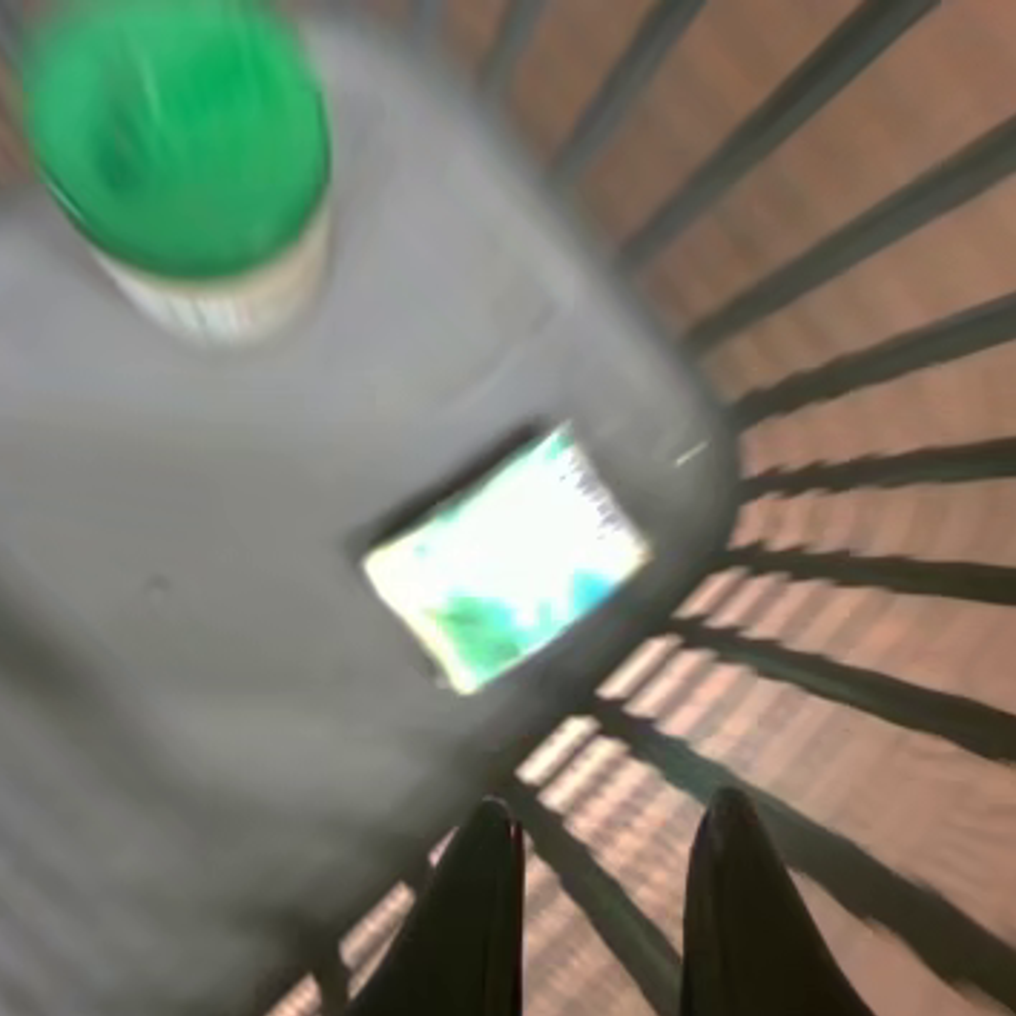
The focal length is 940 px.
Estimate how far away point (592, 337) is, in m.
0.331
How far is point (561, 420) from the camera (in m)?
0.328
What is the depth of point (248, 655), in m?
0.299
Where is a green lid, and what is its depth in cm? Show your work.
Position in the image: (176, 110)
Endpoints: (33, 139), (325, 139)
Apparent size = 325 − 33 = 292 px
Actual size ≈ 6.4 cm
Distance from the camera = focal length × actual size ÷ apparent size = 940 × 6.4 ÷ 292 = 20.6 cm
